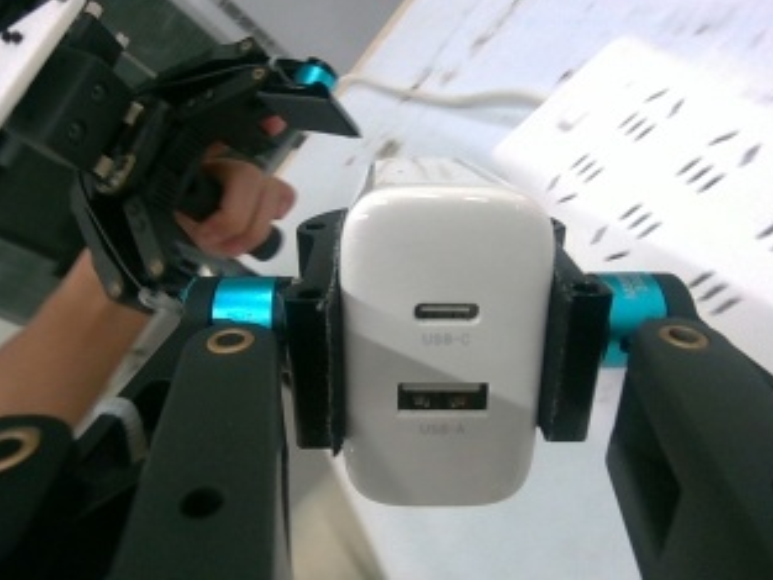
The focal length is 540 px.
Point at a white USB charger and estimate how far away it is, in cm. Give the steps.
Pixel: (448, 346)
Edge pixels: (346, 345), (542, 345)
Size in pixels = 542 - 346 = 196 px
Physical size: about 3.3 cm
Depth = focal length * physical size / size in pixels = 540 * 3.3 / 196 = 9.1 cm
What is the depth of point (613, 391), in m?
0.205
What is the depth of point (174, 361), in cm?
8.3
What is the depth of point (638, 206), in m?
0.203
